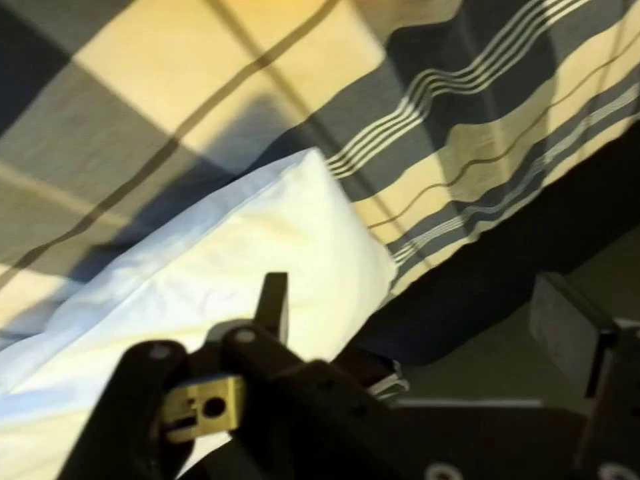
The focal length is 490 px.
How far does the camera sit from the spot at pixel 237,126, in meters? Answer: about 0.36 m
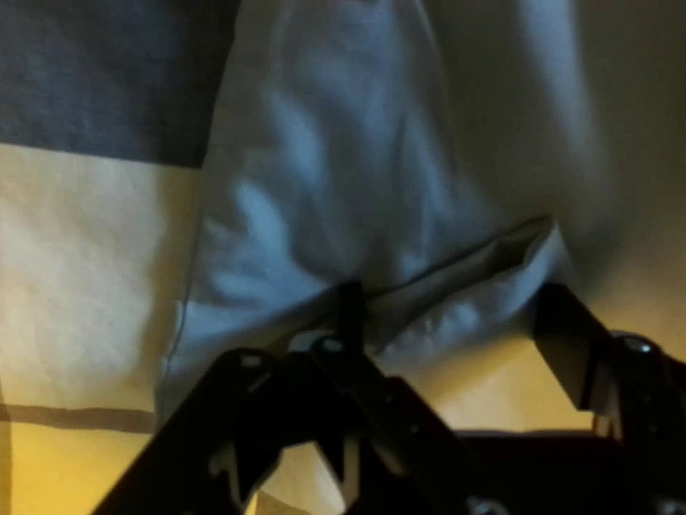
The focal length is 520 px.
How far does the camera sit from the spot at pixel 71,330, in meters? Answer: about 0.15 m
